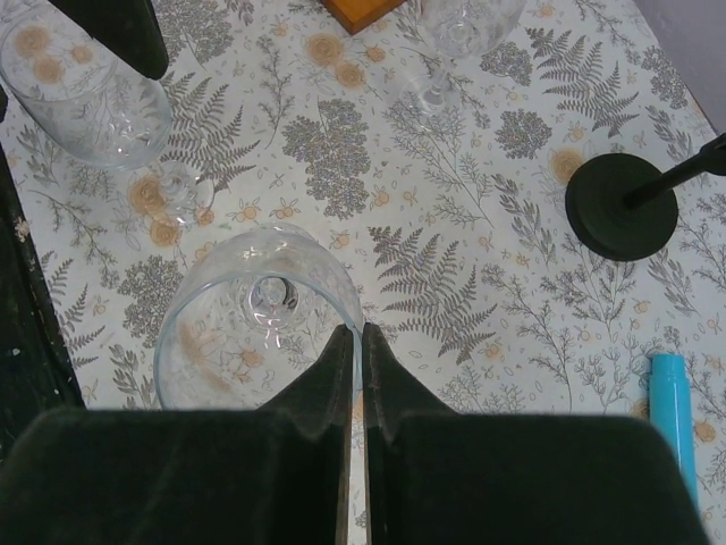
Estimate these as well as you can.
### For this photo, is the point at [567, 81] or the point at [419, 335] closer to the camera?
The point at [419, 335] is nearer.

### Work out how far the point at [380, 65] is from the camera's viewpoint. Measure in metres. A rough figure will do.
Its depth is about 0.48 m.

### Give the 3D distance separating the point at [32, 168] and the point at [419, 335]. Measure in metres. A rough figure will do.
~0.41 m

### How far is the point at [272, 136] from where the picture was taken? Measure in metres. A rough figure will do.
It's roughly 0.45 m from the lens.

